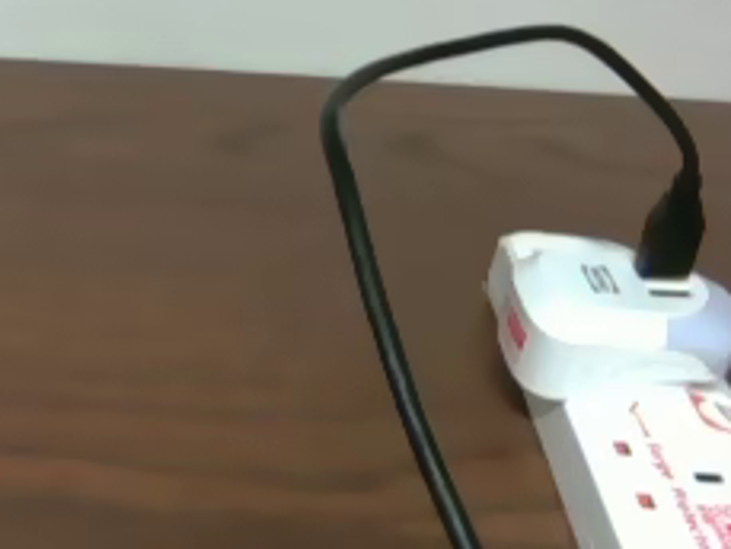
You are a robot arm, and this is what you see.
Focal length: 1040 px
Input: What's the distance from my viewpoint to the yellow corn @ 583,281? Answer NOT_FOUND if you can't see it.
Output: NOT_FOUND
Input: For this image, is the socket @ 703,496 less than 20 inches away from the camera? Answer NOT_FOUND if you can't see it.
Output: yes
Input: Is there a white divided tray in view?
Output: no
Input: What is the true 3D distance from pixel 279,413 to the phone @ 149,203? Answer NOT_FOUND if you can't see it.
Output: NOT_FOUND
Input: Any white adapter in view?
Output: yes
